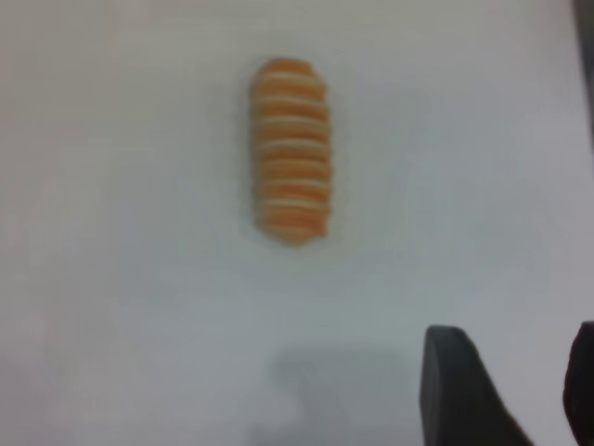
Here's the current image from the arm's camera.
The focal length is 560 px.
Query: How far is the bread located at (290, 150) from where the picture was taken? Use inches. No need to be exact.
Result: 17 inches
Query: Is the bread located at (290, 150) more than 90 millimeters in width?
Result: no
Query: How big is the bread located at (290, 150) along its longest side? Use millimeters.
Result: 149 millimeters
